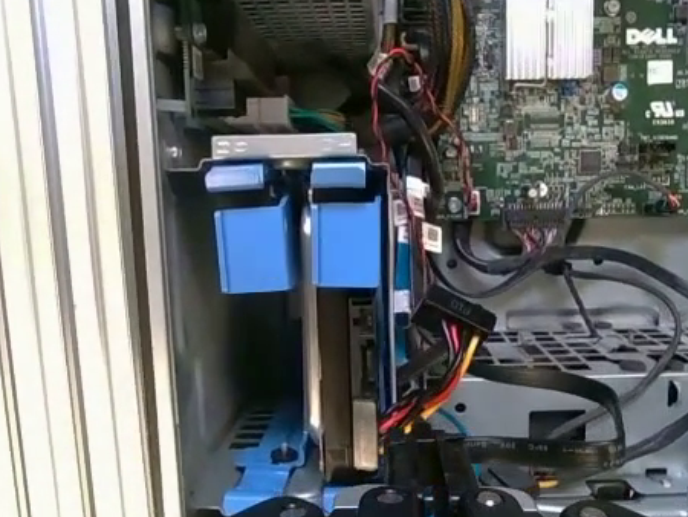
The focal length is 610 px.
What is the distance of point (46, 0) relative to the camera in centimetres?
34.2

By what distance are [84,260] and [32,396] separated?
0.088 m

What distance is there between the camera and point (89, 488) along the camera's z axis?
364 millimetres

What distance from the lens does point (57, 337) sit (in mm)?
359

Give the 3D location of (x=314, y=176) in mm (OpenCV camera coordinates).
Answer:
(-9, -24, 182)

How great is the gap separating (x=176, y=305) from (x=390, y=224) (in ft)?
0.251

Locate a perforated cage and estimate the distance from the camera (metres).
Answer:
(607, 354), 0.277 metres

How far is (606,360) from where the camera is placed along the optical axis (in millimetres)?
268

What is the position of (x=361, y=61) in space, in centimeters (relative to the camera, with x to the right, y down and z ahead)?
(0.9, -10.1, 31.3)

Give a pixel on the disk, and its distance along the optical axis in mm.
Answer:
[344, 375], 198 mm

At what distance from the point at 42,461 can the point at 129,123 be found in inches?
10.73

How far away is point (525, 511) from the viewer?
0.332ft

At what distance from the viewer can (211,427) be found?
23.8 cm

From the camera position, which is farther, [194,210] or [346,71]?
[346,71]

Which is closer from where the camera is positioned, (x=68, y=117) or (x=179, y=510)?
(x=179, y=510)

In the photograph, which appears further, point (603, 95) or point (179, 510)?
point (603, 95)

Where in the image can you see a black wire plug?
(448,315)

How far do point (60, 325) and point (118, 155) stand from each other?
0.104 m

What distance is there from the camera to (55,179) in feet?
1.150

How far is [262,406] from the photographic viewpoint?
0.288 meters
